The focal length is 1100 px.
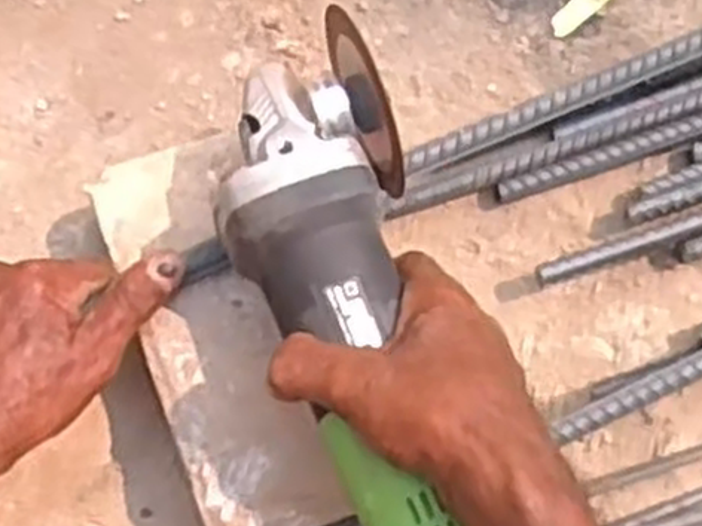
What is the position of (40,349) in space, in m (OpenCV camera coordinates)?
(-0.138, 0.039, 0.513)

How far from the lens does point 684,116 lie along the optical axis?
0.651 m

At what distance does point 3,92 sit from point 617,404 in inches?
15.84

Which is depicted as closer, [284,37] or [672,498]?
[672,498]

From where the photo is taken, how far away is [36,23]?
68.9 cm

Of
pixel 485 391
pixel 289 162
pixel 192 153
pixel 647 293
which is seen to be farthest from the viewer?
pixel 647 293

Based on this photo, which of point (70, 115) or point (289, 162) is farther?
point (70, 115)

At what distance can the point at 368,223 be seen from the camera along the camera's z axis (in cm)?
49.8

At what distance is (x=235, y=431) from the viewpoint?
0.560 metres

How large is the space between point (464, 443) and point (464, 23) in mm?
358

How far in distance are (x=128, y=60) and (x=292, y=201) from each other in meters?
0.245

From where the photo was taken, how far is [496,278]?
657mm

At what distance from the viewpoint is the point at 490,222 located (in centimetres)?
66.3

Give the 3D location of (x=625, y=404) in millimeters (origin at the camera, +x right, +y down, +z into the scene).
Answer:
(145, 75, 575)

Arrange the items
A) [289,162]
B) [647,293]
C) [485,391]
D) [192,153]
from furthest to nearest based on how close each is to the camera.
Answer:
1. [647,293]
2. [192,153]
3. [289,162]
4. [485,391]

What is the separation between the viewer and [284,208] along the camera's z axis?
48.1 centimetres

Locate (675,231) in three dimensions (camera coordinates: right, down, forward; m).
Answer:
(0.188, -0.018, 0.621)

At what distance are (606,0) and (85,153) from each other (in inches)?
12.96

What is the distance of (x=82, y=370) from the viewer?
522 millimetres

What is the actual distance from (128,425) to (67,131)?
0.177 metres

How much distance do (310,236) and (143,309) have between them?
106mm

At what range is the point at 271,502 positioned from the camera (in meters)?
0.554
